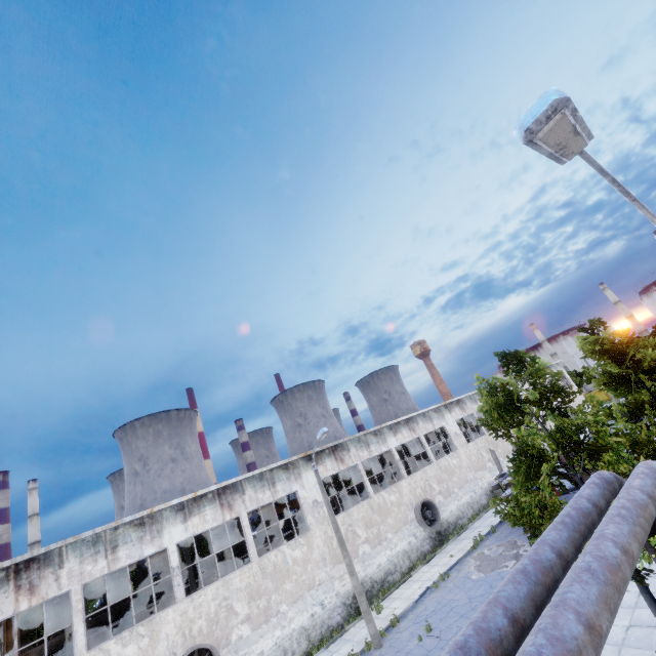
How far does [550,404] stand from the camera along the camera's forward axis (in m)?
10.5

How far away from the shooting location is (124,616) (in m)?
27.9

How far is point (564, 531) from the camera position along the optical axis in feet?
20.7

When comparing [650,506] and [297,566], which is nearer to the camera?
[650,506]

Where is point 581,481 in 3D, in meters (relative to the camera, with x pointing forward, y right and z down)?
(10.02, 7.75, 4.68)

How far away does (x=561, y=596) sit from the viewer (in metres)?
4.33

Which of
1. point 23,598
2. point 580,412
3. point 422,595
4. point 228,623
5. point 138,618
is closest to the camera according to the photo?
point 580,412

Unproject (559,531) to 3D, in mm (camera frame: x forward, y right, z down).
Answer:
(6293, 4435, 3904)

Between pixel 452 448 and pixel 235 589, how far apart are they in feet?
151

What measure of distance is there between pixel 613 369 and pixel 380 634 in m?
19.2

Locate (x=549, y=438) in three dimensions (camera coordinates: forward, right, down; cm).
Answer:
(969, 655, 325)

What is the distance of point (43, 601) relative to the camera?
1453cm

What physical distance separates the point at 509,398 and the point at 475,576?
45.6 ft

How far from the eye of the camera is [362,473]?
25875 mm

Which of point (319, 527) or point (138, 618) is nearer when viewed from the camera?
point (319, 527)

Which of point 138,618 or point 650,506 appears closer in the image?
point 650,506

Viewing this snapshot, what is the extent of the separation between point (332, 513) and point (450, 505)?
50.6ft

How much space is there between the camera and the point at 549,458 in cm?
984

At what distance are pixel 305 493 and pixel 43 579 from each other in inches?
544

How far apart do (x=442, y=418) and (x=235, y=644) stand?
24.9 meters

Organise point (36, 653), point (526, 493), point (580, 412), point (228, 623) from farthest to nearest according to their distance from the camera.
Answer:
point (36, 653), point (228, 623), point (526, 493), point (580, 412)

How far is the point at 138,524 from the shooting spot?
57.2ft

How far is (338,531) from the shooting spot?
17906 millimetres
